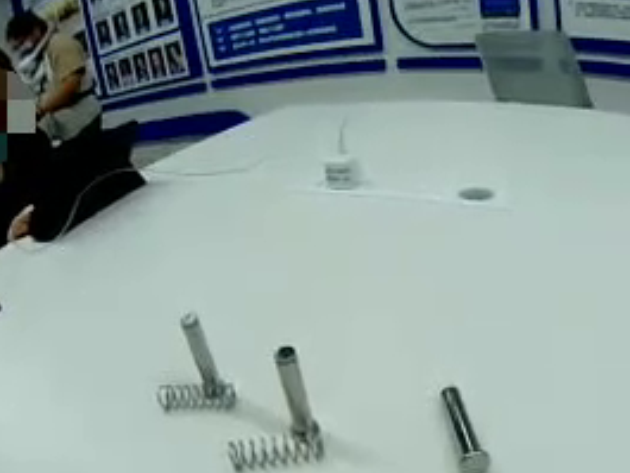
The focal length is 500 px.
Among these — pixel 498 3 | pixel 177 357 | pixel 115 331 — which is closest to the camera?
pixel 177 357

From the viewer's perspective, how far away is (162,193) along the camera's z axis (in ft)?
2.569

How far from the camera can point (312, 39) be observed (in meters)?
2.558

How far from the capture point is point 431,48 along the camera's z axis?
2236 millimetres

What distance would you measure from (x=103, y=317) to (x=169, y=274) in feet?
0.277

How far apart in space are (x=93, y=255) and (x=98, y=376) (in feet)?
0.922

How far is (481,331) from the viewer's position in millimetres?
325

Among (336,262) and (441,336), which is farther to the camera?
(336,262)

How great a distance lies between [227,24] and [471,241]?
9.085ft

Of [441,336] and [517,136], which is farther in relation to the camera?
[517,136]

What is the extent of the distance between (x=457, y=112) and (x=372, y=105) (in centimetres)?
25.3

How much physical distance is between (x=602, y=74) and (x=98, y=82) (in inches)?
139.75

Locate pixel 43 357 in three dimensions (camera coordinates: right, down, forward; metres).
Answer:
(-0.243, 0.100, 0.390)

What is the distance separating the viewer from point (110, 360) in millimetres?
371

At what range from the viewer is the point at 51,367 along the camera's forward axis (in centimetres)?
37.4

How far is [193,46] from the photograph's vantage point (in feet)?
9.902

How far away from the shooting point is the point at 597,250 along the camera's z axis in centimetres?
39.9

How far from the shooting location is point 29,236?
751 mm

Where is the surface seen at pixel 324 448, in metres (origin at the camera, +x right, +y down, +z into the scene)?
(0.005, 0.115, 0.255)

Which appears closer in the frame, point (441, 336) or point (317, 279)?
point (441, 336)

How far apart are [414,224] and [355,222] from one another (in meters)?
0.066

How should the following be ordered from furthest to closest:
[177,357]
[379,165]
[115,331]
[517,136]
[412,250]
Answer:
[517,136] > [379,165] > [412,250] > [115,331] > [177,357]

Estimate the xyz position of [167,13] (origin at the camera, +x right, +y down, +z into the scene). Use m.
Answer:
(-0.970, -1.501, 2.985)
